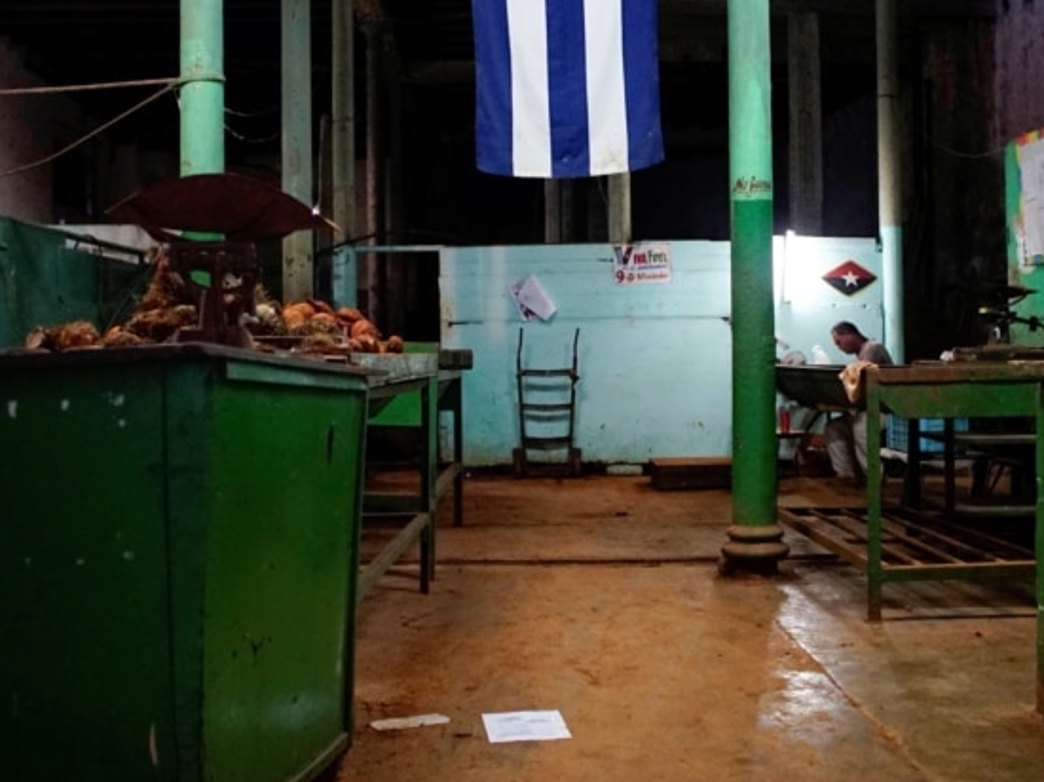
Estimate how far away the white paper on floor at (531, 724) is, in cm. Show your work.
Edges: (483, 728), (567, 724)
True size ≈ 26.5 cm
Size in the image = √((567 − 483)² + (728 − 724)²) = 84 px
Focal length ≈ 1050 px
Distance from the camera = focal length × true size ÷ size in the image = 1050 × 26.5 ÷ 84 = 331.2 cm
